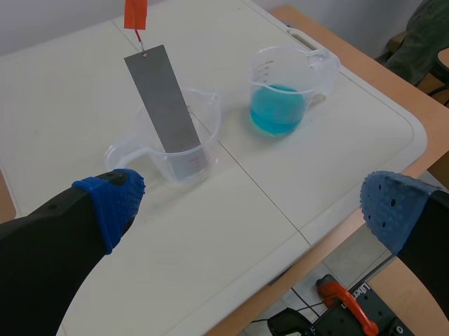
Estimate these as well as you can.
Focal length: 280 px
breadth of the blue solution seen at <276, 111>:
7.2 cm
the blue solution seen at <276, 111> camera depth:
35.1 cm
